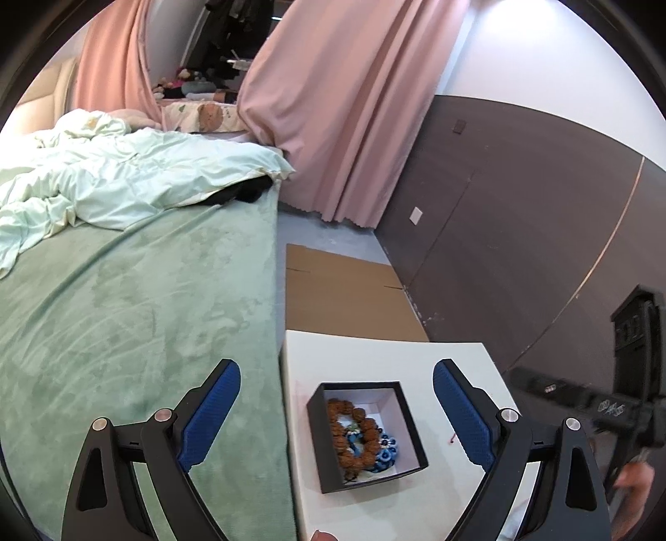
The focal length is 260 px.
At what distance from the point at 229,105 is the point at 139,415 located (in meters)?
1.698

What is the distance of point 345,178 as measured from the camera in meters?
1.523

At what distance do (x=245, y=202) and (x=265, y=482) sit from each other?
2.216ft

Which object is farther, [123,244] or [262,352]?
[123,244]

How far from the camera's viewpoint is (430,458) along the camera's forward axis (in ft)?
0.908

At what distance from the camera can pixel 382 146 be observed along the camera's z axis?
1.444 metres

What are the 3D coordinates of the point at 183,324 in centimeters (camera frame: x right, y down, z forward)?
(-21.3, 4.9, 31.2)

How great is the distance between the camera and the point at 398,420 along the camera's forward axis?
0.274 metres

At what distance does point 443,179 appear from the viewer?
122.7 centimetres

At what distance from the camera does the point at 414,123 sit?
1.356 metres

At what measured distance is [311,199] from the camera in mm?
1654

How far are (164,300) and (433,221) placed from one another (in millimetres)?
1299

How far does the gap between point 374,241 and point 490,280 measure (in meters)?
1.047

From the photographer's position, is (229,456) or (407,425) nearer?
(229,456)

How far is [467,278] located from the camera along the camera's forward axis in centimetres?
101.2

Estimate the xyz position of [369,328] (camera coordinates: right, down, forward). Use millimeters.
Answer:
(151, 170, 1119)

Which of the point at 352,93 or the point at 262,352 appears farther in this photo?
the point at 352,93

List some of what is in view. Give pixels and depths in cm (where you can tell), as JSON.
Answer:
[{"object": "dark panelled wall", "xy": [520, 217], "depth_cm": 76.0}, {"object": "black open box", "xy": [329, 466], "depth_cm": 20.6}, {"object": "brown bead bracelet", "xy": [354, 435]}, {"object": "green cover", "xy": [125, 325], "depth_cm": 26.4}, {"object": "blue bracelet", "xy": [385, 452]}, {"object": "white table", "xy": [366, 354], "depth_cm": 39.4}]
